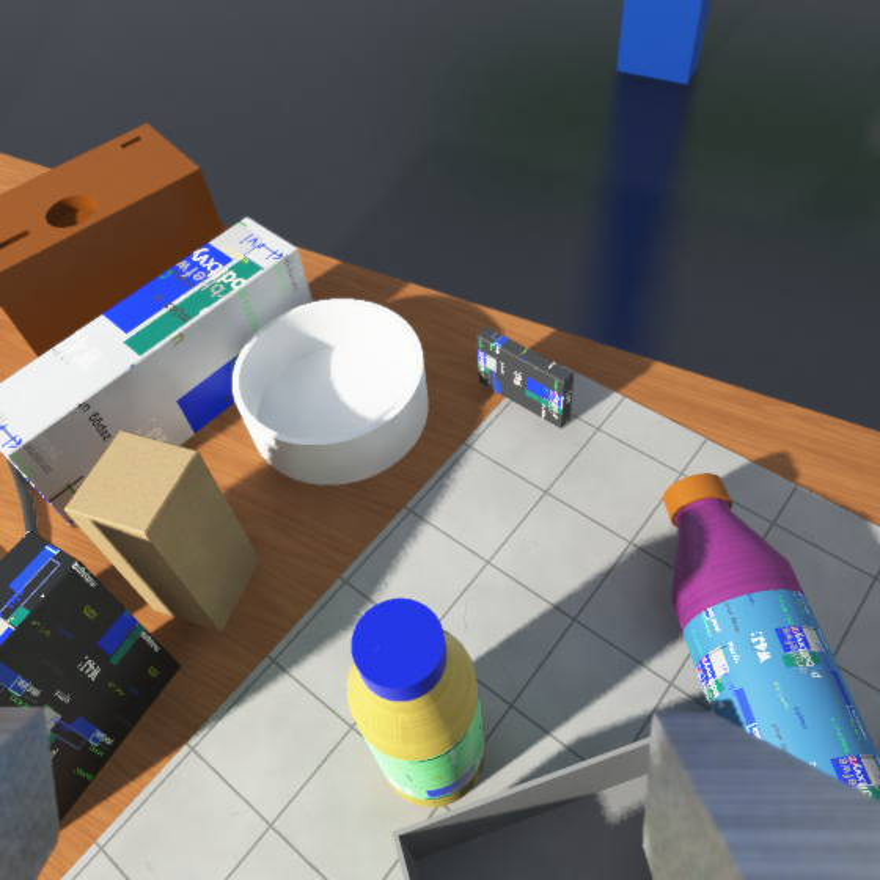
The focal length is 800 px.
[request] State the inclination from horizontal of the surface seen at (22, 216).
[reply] around 0 deg
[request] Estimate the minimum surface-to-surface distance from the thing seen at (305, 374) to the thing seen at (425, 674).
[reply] around 130 mm
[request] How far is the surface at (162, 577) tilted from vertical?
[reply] around 0 deg
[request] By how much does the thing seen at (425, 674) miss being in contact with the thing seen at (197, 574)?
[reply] around 100 mm
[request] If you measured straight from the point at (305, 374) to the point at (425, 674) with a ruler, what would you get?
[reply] around 285 mm
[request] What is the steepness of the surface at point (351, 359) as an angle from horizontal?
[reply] around 0 deg
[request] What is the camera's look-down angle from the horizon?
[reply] around 54 deg
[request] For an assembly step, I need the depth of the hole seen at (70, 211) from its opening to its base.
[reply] around 10 mm
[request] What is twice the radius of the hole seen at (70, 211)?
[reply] around 31 mm
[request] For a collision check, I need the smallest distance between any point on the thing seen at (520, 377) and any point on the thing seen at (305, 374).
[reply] around 32 mm
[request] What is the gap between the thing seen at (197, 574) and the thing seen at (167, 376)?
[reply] around 59 mm
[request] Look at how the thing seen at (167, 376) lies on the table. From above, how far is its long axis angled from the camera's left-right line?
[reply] around 47 deg
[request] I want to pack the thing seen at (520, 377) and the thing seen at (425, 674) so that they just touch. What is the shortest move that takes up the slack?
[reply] around 167 mm
